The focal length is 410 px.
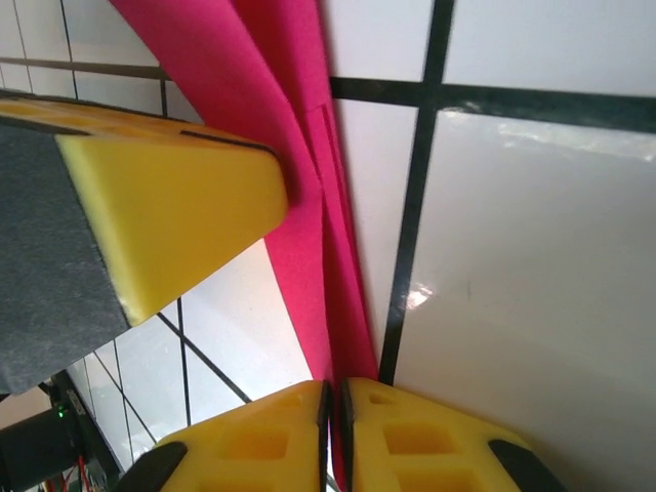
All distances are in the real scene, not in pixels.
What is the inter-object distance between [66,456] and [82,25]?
38.6 centimetres

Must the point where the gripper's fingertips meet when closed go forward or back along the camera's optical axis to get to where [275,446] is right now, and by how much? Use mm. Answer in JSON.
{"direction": "back", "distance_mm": 21}

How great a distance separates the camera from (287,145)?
0.086 m

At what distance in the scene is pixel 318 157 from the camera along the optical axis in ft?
0.268

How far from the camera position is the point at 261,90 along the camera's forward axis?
3.40 inches

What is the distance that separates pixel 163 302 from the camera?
7.4cm

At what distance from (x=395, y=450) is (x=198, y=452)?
1.32 inches

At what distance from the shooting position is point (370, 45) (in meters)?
0.071

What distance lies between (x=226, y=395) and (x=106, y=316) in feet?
0.280

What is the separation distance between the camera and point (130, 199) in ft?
0.224

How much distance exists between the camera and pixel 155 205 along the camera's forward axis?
2.78 inches

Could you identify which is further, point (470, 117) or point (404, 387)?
point (404, 387)

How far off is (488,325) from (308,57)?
0.193ft

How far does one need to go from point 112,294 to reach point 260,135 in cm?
4.6

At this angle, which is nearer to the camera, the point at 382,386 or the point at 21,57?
the point at 382,386

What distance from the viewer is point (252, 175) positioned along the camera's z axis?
8.1 cm

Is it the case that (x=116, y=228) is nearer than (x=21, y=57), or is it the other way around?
(x=116, y=228)

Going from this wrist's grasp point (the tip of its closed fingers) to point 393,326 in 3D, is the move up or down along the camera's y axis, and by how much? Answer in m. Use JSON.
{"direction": "up", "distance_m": 0.019}

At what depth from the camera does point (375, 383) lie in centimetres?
8.4

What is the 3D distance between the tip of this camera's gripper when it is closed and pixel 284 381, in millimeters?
28

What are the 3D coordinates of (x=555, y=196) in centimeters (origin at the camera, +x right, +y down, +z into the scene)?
(3.1, -0.7, 5.5)

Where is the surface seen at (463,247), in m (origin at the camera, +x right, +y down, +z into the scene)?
(0.022, 0.000, 0.067)

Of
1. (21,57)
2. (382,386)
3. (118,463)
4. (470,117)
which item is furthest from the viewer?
(118,463)

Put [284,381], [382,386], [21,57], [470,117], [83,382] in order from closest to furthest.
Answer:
[470,117] < [382,386] < [284,381] < [21,57] < [83,382]

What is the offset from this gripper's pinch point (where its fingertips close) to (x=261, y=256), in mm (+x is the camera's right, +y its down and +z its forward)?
(-20, -33, 18)

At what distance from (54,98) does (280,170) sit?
6.8 centimetres

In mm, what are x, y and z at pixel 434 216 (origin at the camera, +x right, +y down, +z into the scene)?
(18, -6, 70)
